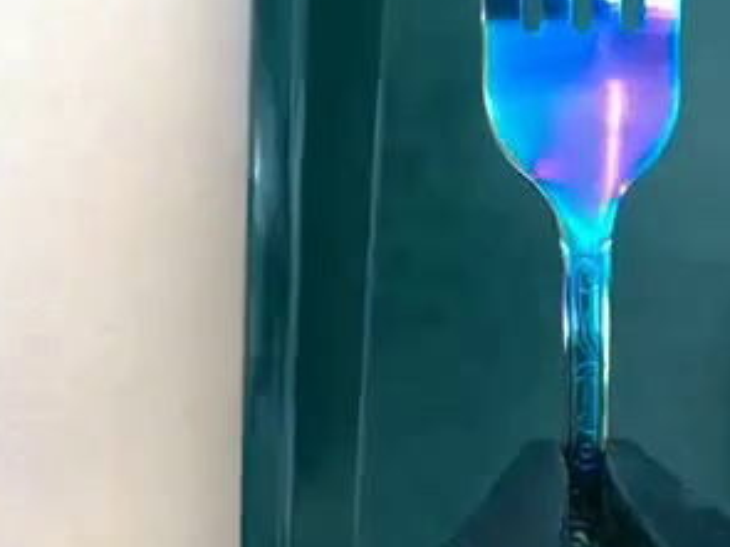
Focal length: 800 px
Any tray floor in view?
yes
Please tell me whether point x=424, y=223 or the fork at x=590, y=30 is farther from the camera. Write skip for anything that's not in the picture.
Point x=424, y=223 is the more distant one.
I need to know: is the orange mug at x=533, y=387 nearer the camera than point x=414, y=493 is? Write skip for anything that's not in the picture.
skip
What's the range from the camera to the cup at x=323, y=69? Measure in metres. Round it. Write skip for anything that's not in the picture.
skip
